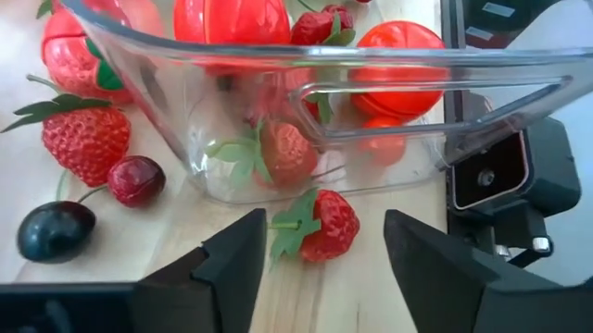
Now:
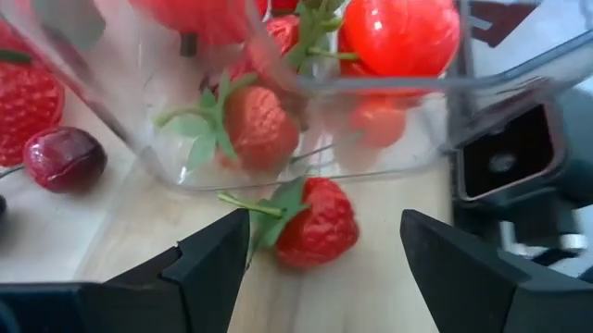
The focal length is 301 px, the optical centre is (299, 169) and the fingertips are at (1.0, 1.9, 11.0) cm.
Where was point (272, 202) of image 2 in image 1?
[290, 212]
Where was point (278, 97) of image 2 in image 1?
[301, 127]
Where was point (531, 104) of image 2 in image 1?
[510, 132]
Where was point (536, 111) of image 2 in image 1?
[513, 137]
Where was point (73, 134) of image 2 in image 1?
[143, 162]
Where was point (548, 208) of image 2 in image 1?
[524, 216]
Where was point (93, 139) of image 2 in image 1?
[155, 164]
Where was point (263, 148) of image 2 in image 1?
[290, 170]
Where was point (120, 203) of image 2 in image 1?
[177, 215]
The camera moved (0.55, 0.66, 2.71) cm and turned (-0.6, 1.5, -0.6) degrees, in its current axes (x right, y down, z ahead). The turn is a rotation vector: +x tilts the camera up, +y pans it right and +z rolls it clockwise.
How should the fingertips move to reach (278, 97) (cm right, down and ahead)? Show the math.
In image 1: (301, 127)
Lens distortion: small
Without the rotation = (301, 127) rotated by (0.6, -1.5, 0.6) degrees = (294, 124)
Disparity in y = 124 − 97 = 27 px
Pixels from centre = 124 − 169 = -45 px
Depth = (focal length × move down − pixels from centre × move ahead) / disparity = (301 × 0.66 − (-45) × 2.71) / 27 = (198.66 − (-121.95)) / 27 = 320.61 / 27 = 11.9 cm
Right of the camera = (x − centre x) × depth / focal length = (278 − 299) × 11.9 / 301 = -0.8 cm
Down from the camera = (y − centre y) × depth / focal length = (97 − 169) × 11.9 / 301 = -2.8 cm
From the fingertips = (right, down, depth) − fingertips = (-0.8, -2.8, 11.9) − (1.0, 1.9, 11.0) = (-1.8, -4.7, 0.9) cm
Would the fingertips close on that exact spot? no
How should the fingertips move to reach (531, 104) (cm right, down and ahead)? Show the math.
In image 1: (510, 132)
Lens distortion: small
Without the rotation = (510, 132) rotated by (0.6, -1.5, 0.6) degrees = (499, 132)
Disparity in x = 499 − 531 = -32 px
Pixels from centre = 499 − 299 = 200 px
Depth = (focal length × move right − pixels from centre × move ahead) / disparity = (301 × 0.55 − 200 × 2.71) / (-32) = (165.55 − 542) / (-32) = -376.45 / (-32) = 11.8 cm
Right of the camera = (x − centre x) × depth / focal length = (531 − 299) × 11.8 / 301 = 9.1 cm
Down from the camera = (y − centre y) × depth / focal length = (104 − 169) × 11.8 / 301 = -2.5 cm
From the fingertips = (right, down, depth) − fingertips = (9.1, -2.5, 11.8) − (1.0, 1.9, 11.0) = (8.1, -4.4, 0.8) cm
Would the fingertips close on that exact spot? no
